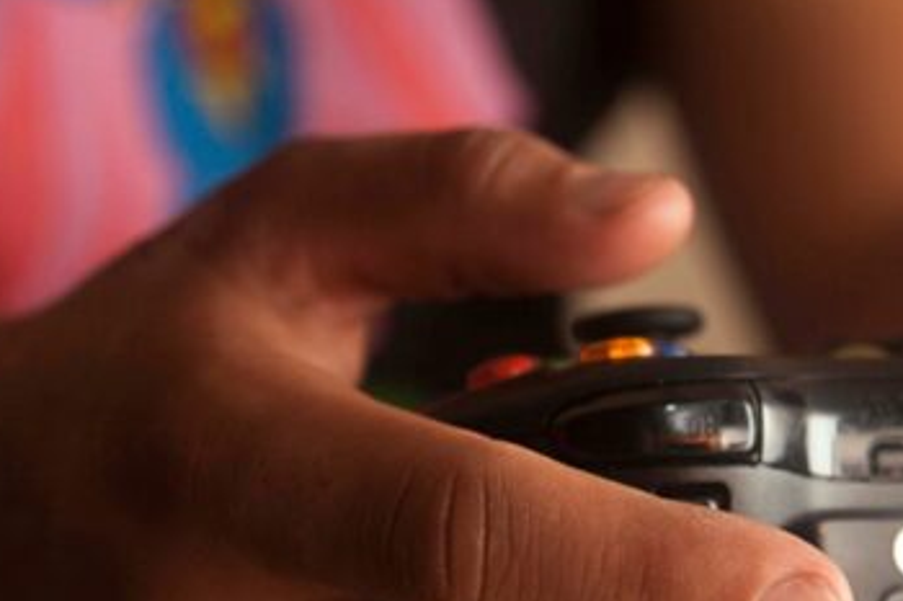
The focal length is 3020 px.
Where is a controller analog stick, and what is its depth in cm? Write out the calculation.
Position in the image: (638, 323)
Edge pixels: (568, 328), (703, 321)
Size in pixels = √((703 − 568)² + (328 − 321)²) = 135 px
True size ≈ 1.8 cm
Depth = focal length × true size / size in pixels = 3020 × 1.8 / 135 = 40.3 cm
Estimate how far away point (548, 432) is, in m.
0.382
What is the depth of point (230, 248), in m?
0.409
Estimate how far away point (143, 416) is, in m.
0.390
